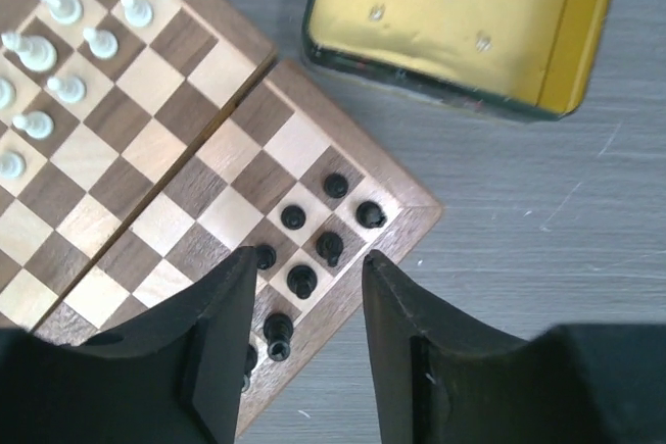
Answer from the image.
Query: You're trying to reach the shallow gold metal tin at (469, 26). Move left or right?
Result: right
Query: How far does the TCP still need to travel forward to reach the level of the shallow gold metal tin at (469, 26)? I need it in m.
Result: roughly 0.206 m
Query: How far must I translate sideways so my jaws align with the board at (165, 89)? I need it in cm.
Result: left 8.7 cm
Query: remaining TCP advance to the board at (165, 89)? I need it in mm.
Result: roughly 143 mm
